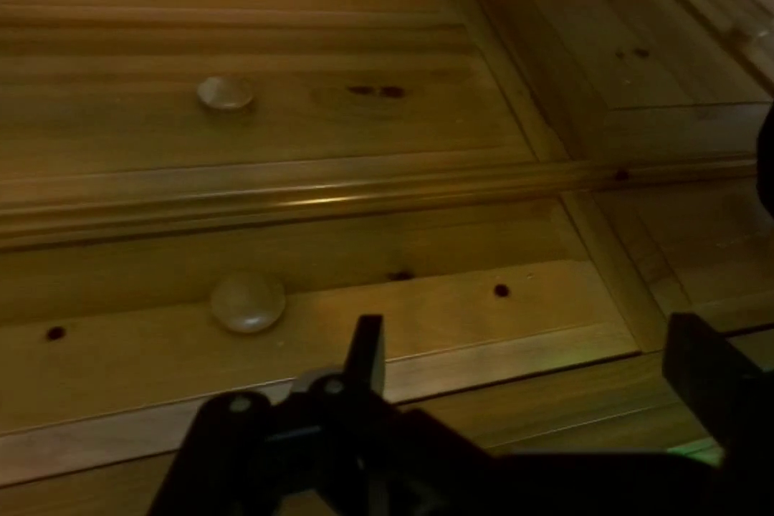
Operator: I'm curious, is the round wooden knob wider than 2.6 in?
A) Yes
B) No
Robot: B) No
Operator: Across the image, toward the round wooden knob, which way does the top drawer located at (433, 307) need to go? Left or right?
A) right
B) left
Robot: B) left
